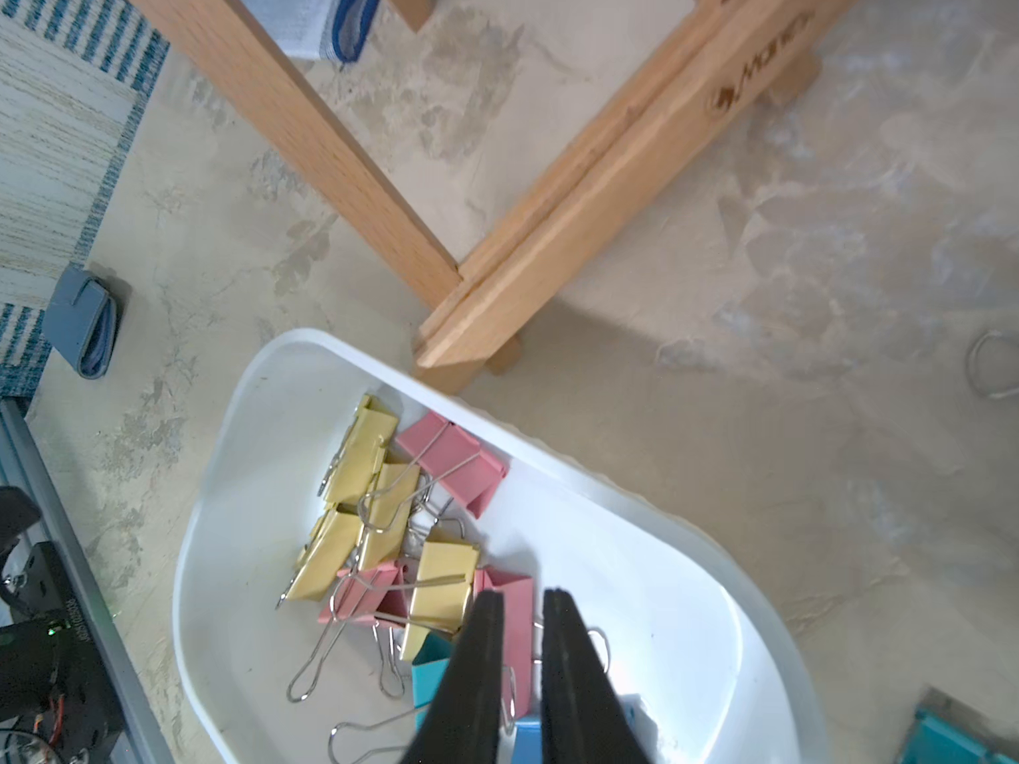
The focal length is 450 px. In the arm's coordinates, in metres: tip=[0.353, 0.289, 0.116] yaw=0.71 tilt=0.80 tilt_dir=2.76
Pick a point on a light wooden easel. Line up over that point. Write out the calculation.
Light wooden easel: at (735, 54)
Where the gripper would land: (628, 552)
Gap right in the image ≈ 0.054 m
Gap up in the image ≈ 0.142 m
Image right, in the arm's axes = (cos(yaw), sin(yaw)) = (cos(0.71), sin(0.71)) = (0.758, 0.652)
Image up, in the arm's axes = (-sin(yaw), cos(yaw)) = (-0.652, 0.758)
Move = gap right × image right + gap up × image up = 0.054 × (0.758, 0.652) + 0.142 × (-0.652, 0.758) = (-0.052, 0.143) m
Goal = tip + move = (0.353, 0.289) + (-0.052, 0.143) = (0.301, 0.432) m
Distance to move = √((-0.052)² + 0.143²) = 0.152 m
Lined up before moving (within 0.02 m)? 0.152 ≥ 0.02, so no
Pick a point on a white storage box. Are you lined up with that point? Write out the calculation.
White storage box: at (708, 663)
Where the gripper would land: (628, 552)
Gap right in the image ≈ 0.028 m
Gap up in the image ≈ -0.035 m
Image right, in the arm's axes = (cos(yaw), sin(yaw)) = (cos(0.71), sin(0.71)) = (0.758, 0.652)
Image up, in the arm's axes = (-sin(yaw), cos(yaw)) = (-0.652, 0.758)
Move = gap right × image right + gap up × image up = 0.028 × (0.758, 0.652) + (-0.035) × (-0.652, 0.758) = (0.044, -0.008) m
Goal = tip + move = (0.353, 0.289) + (0.044, -0.008) = (0.397, 0.281) m
Distance to move = √(0.044² + (-0.008)²) = 0.045 m
Lined up (within 0.02 m)? 0.045 ≥ 0.02, so no
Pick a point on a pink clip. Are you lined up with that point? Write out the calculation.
Pink clip: at (451, 456)
Where the gripper would land: (628, 552)
Gap right in the image ≈ -0.079 m
Gap up in the image ≈ 0.037 m
Image right, in the arm's axes = (cos(yaw), sin(yaw)) = (cos(0.71), sin(0.71)) = (0.758, 0.652)
Image up, in the arm's axes = (-sin(yaw), cos(yaw)) = (-0.652, 0.758)
Move = gap right × image right + gap up × image up = -0.079 × (0.758, 0.652) + 0.037 × (-0.652, 0.758) = (-0.084, -0.023) m
Goal = tip + move = (0.353, 0.289) + (-0.084, -0.023) = (0.269, 0.266) m
Distance to move = √((-0.084)² + (-0.023)²) = 0.087 m
Lined up (within 0.02 m)? 0.087 ≥ 0.02, so no
